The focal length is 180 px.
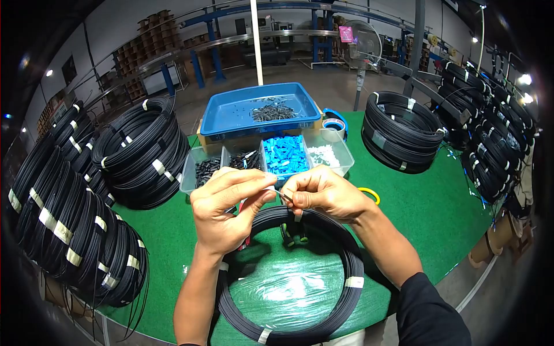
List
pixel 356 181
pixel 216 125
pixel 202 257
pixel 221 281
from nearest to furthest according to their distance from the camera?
pixel 202 257
pixel 221 281
pixel 356 181
pixel 216 125

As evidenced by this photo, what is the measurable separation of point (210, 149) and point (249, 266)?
1.418 ft

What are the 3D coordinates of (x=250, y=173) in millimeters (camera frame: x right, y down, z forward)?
(-28, -1, 198)

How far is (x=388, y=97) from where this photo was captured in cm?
53.3

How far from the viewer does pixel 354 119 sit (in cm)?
68.3

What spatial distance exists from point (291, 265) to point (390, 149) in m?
0.427

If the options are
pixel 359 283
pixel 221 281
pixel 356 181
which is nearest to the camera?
pixel 359 283

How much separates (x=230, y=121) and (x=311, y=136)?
27.5 cm

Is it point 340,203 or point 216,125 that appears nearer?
point 340,203

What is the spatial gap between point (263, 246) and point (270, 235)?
31 mm

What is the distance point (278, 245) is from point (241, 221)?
0.218 m

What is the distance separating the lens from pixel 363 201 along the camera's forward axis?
0.215 metres

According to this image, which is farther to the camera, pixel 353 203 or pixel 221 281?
pixel 221 281

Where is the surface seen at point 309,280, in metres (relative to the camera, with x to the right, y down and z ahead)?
(0.070, 0.219, 0.315)

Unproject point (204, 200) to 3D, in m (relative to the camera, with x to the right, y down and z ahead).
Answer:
(-0.072, 0.026, 0.171)

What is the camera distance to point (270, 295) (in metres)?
0.300

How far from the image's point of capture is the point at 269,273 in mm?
333

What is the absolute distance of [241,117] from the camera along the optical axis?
1.845ft

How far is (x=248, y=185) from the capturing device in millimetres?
183

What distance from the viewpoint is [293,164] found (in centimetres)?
46.7

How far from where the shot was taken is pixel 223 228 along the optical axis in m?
0.184

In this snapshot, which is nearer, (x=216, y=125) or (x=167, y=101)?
(x=167, y=101)

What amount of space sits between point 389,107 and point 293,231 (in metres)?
0.596
